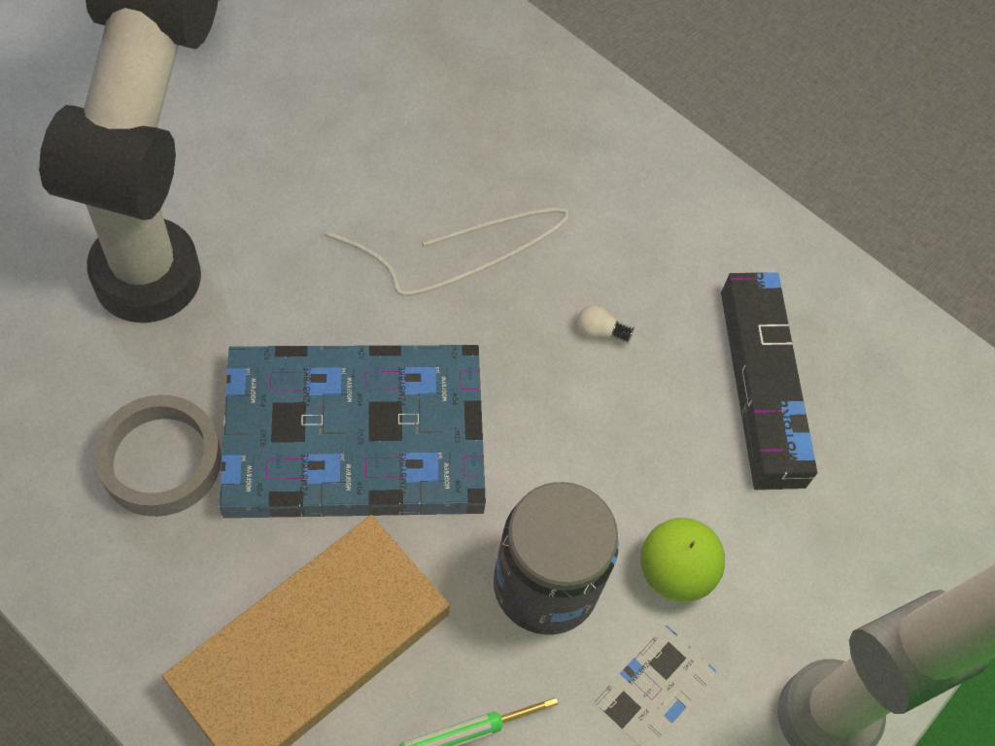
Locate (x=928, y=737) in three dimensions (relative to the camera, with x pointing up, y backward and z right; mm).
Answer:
(-426, -1445, 504)

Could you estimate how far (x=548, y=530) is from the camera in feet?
2.886

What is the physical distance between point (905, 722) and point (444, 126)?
66.9 cm

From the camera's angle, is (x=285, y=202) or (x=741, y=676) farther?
(x=285, y=202)

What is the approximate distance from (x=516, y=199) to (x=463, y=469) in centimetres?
29.2

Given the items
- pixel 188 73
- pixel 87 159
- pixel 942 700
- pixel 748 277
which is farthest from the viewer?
pixel 188 73

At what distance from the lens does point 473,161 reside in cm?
117.6

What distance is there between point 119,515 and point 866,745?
0.601 metres

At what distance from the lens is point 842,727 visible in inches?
34.96

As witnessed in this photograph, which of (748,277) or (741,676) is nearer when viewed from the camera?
(741,676)

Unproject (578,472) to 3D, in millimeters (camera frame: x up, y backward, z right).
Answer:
(-83, -1034, 68)

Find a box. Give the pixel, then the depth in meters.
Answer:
(308, 642), 0.922 meters

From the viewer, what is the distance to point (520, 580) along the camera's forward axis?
2.893 ft

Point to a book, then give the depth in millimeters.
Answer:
(352,431), 1009 millimeters

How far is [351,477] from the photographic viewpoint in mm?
990

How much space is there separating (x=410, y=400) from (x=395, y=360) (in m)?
0.039

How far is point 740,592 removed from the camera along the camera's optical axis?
99.6 cm

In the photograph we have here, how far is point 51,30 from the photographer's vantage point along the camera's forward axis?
3.978 ft

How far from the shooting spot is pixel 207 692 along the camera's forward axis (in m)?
0.900
